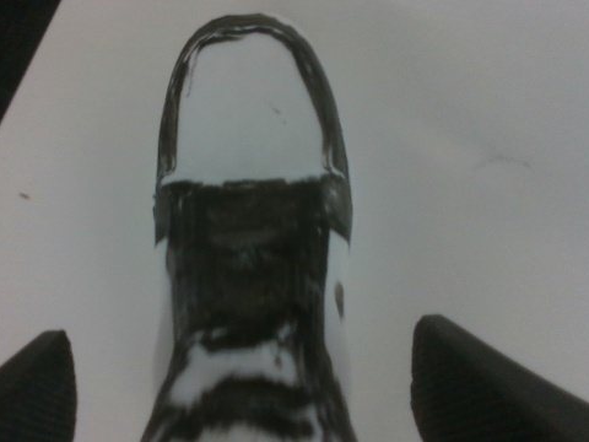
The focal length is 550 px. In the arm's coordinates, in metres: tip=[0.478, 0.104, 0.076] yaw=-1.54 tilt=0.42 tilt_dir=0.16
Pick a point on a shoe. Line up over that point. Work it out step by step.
Shoe: at (249, 246)
Spot straight below the gripper: (254, 357)
Offset right in the picture: about 0.001 m
Offset up in the picture: about 0.024 m
Picture right, in the arm's axes = (cos(yaw), sin(yaw)) = (cos(-1.54), sin(-1.54)) = (0.031, -1.000)
Picture up, in the arm's axes = (-sin(yaw), cos(yaw)) = (1.000, 0.031)
Move = offset right * picture right + offset up * picture up = 0.001 * (0.031, -1.000) + 0.024 * (1.000, 0.031) = (0.024, 0.000) m
Target = tip + move = (0.478, 0.104) + (0.024, 0.000) = (0.502, 0.104) m
Distance to move = sqrt(0.024^2 + 0.000^2) = 0.024 m
Lined up to begin with (within 0.02 m)? 0.024 >= 0.02, so no
